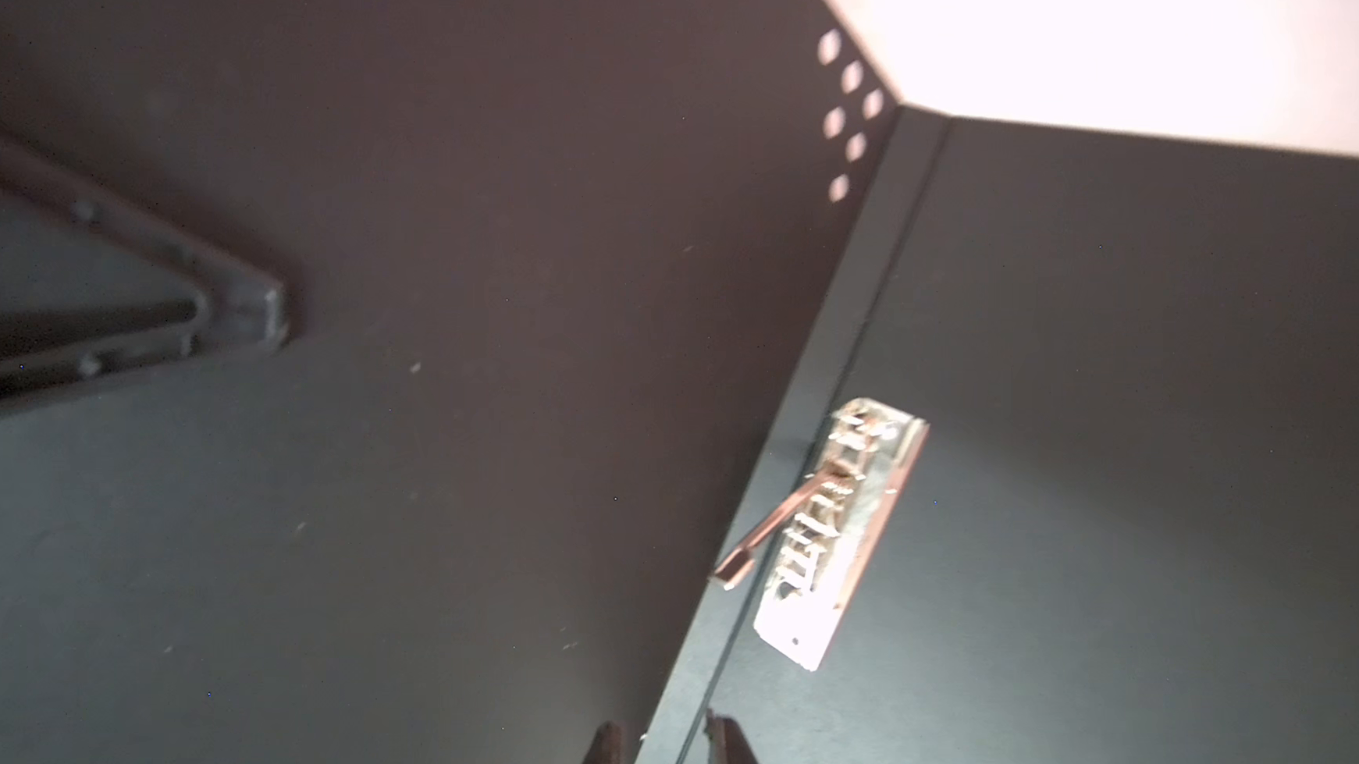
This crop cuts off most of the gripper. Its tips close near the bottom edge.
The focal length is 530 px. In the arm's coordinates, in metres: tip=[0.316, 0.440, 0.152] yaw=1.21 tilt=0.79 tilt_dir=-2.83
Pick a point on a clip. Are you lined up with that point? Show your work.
Clip: at (839, 534)
Going straight down, the gripper lands at: (833, 624)
Error right in the picture ~ 0.004 m
Error up in the picture ~ 0.032 m
Picture right, in the arm's axes = (cos(yaw), sin(yaw)) = (cos(1.21), sin(1.21)) = (0.353, 0.936)
Picture up, in the arm's axes = (-sin(yaw), cos(yaw)) = (-0.936, 0.353)
Move = error right * picture right + error up * picture up = 0.004 * (0.353, 0.936) + 0.032 * (-0.936, 0.353) = (-0.029, 0.015) m
Goal = tip + move = (0.316, 0.440) + (-0.029, 0.015) = (0.287, 0.455) m
Distance to move = sqrt((-0.029)**2 + 0.015**2) = 0.033 m
Lined up (within 0.02 m)? 0.033 >= 0.02, so no
